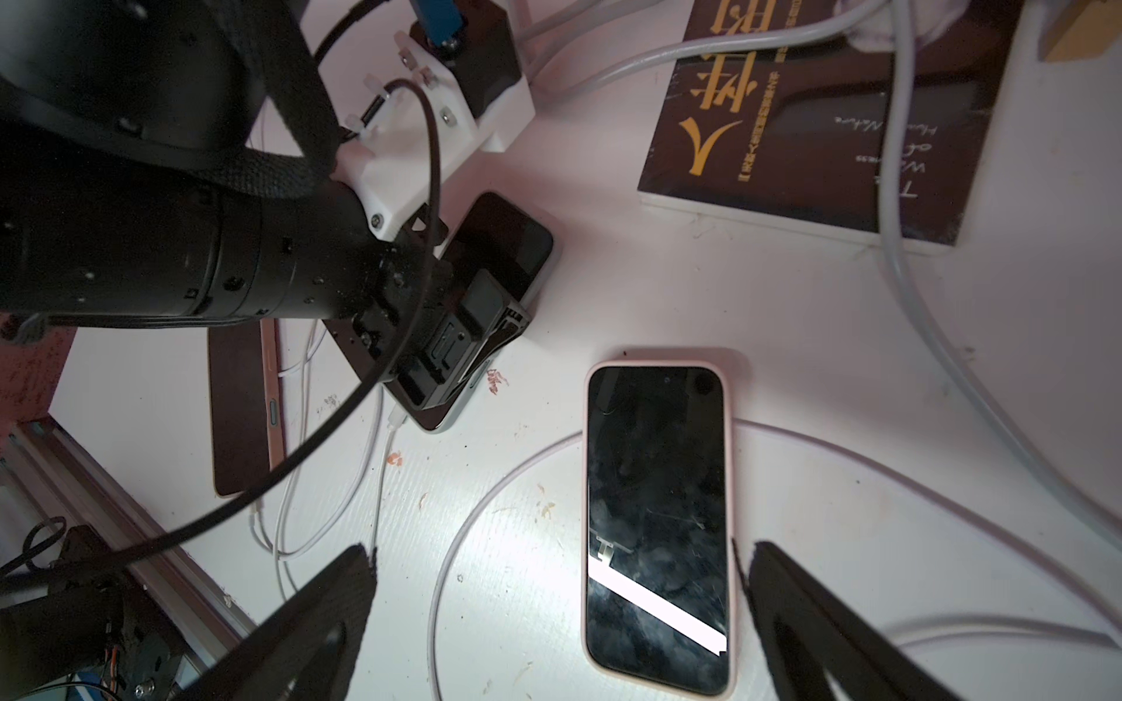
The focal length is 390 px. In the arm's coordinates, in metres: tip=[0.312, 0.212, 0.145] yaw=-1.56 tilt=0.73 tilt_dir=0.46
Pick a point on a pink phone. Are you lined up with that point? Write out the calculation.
Pink phone: at (660, 516)
Where the gripper would land if lowered vertically: (639, 489)
Error right in the image: about 0.010 m
Error up in the image: about -0.011 m
Image right, in the arm's axes = (cos(yaw), sin(yaw)) = (cos(-1.56), sin(-1.56)) = (0.011, -1.000)
Image up, in the arm's axes = (-sin(yaw), cos(yaw)) = (1.000, 0.011)
Move = error right * image right + error up * image up = 0.010 * (0.011, -1.000) + (-0.011) * (1.000, 0.011) = (-0.011, -0.010) m
Goal = tip + move = (0.312, 0.212) + (-0.011, -0.010) = (0.301, 0.202) m
Length of the move = sqrt((-0.011)^2 + (-0.010)^2) = 0.015 m
Lined up (within 0.02 m)? 0.015 < 0.02, so yes
